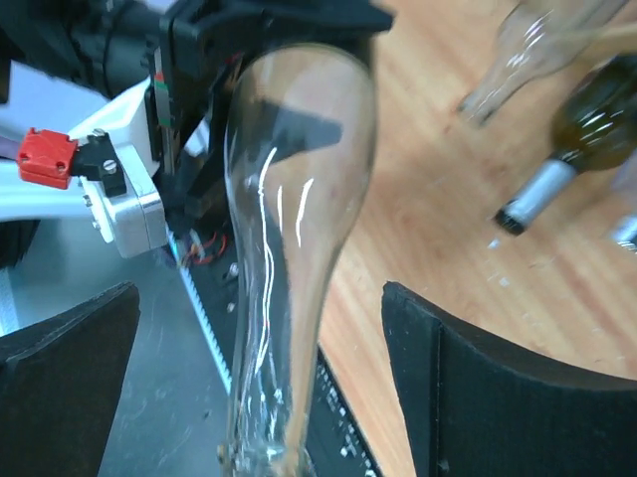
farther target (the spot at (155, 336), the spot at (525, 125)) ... spot at (155, 336)
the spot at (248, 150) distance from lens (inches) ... 7.8
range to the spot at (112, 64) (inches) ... 8.7
